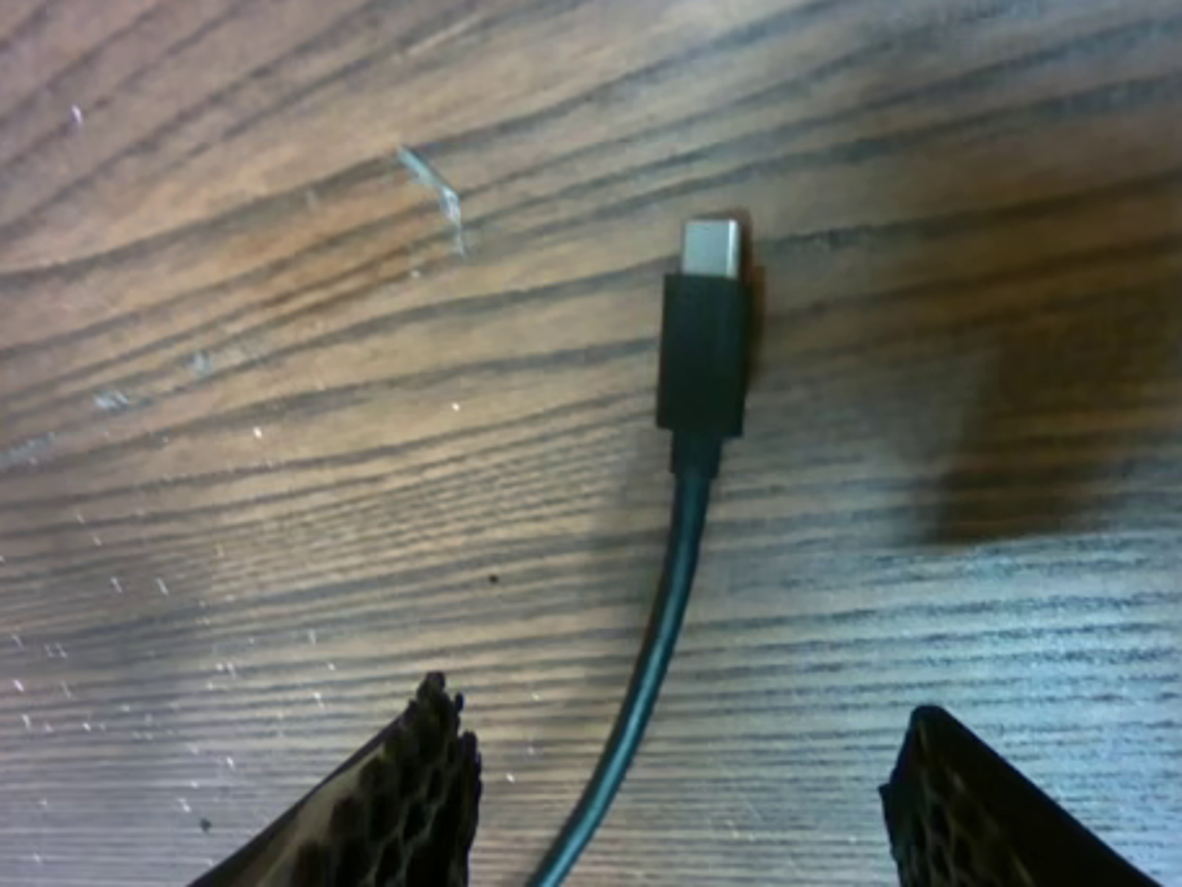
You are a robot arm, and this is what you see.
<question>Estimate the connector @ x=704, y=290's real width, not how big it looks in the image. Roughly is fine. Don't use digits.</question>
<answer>one centimetre</answer>
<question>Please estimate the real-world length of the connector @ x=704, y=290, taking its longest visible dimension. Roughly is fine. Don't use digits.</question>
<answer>three centimetres</answer>
